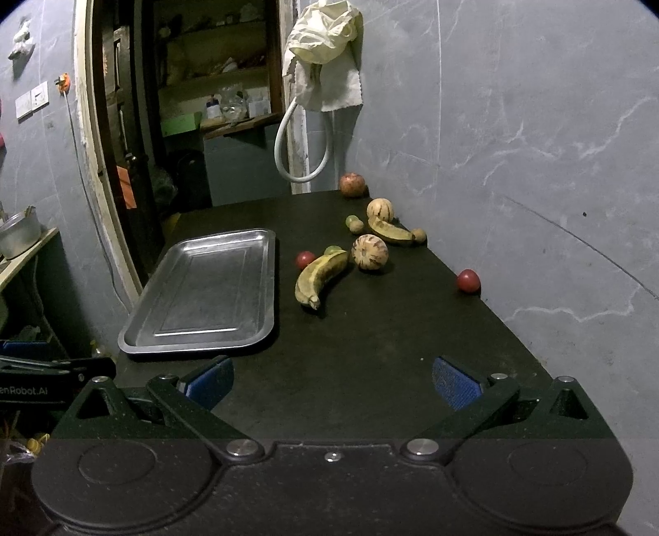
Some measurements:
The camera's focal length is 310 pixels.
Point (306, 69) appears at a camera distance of 64.3 centimeters.
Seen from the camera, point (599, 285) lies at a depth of 20.3 centimeters.
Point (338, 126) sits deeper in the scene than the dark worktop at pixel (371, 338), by 53.3 centimeters.
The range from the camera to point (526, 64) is 21.1 centimeters.
